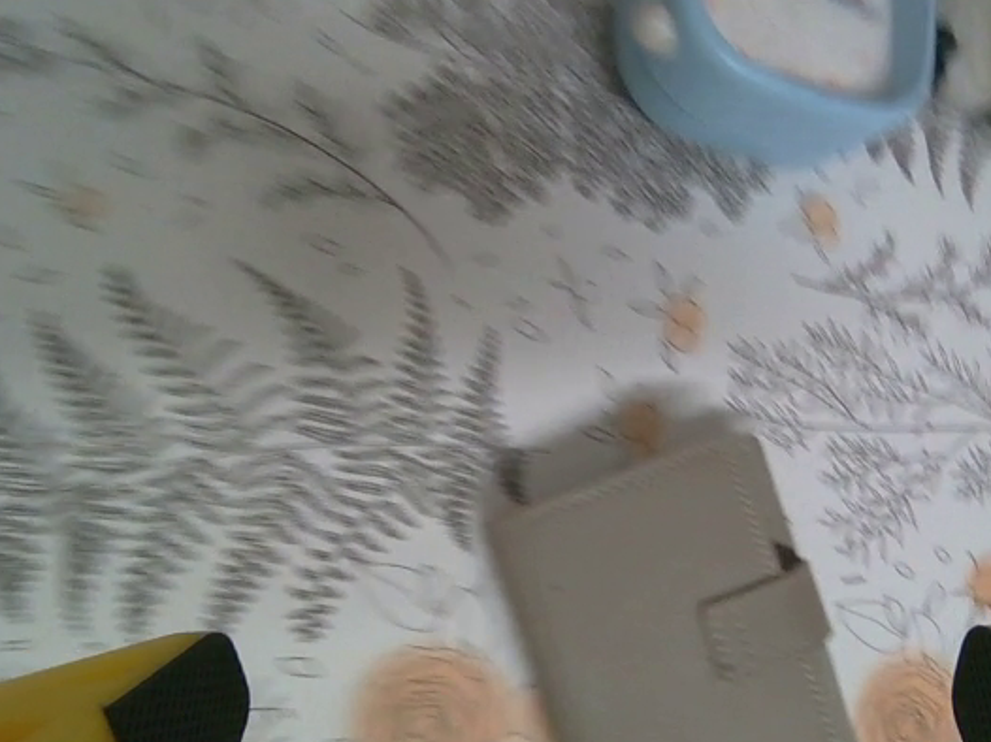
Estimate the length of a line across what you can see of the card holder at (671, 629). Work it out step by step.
Actual size ≈ 8.0 cm
Edge pixels: (548, 705), (823, 612)
Apparent size = sqrt((823 - 548)^2 + (705 - 612)^2) = 290 px
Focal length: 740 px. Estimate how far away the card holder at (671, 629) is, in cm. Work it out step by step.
Distance = focal length * actual size / apparent size = 740 * 8.0 / 290 = 20.4 cm
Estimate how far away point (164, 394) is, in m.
0.18
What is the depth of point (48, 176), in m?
0.18
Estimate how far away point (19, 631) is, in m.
0.17
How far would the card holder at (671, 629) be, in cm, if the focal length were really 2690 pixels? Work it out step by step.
Distance = focal length * actual size / apparent size = 2690 * 8.0 / 290 = 74.2 cm
